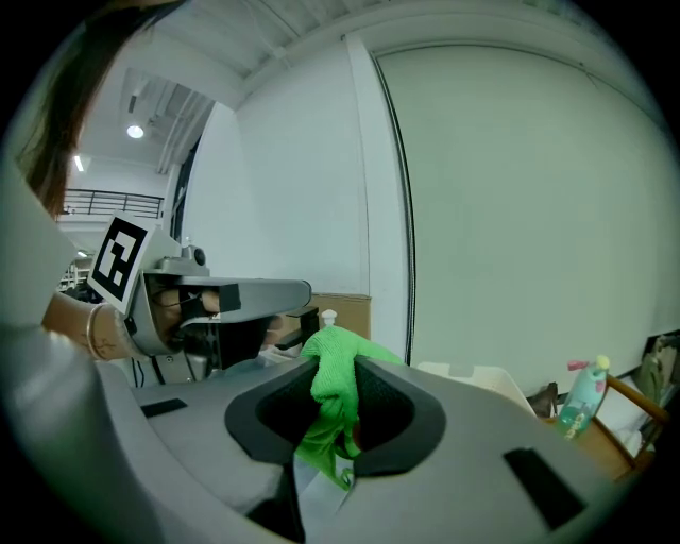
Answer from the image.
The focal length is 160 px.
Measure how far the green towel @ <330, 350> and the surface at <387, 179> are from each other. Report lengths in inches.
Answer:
19.3
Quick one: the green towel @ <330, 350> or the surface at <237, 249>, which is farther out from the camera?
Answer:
surface at <237, 249>
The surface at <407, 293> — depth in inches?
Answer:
21.8
